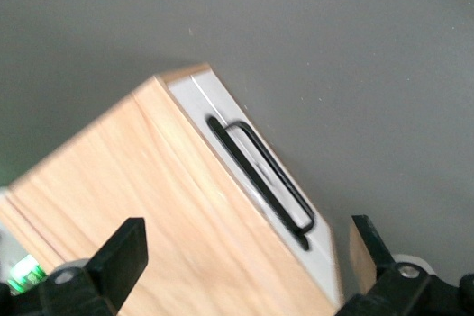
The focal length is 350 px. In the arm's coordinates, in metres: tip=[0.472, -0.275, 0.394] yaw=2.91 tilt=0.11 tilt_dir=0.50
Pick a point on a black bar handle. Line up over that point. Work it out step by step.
Black bar handle: at (221, 132)
Spot straight below the gripper: (286, 105)
Gap right in the image ≈ -0.068 m
Gap up in the image ≈ -0.006 m
Image right, in the arm's axes = (cos(yaw), sin(yaw)) = (cos(2.91), sin(2.91)) = (-0.973, 0.230)
Image up, in the arm's axes = (-sin(yaw), cos(yaw)) = (-0.230, -0.973)
Move = gap right · image right + gap up · image up = -0.068 · (-0.973, 0.230) + (-0.006) · (-0.230, -0.973) = (0.068, -0.010) m
New position = tip + move = (0.472, -0.275) + (0.068, -0.010) = (0.540, -0.285) m
Distance to move = √(0.068² + (-0.010)²) = 0.069 m
Already lined up (within 0.02 m)? 0.069 ≥ 0.02, so no
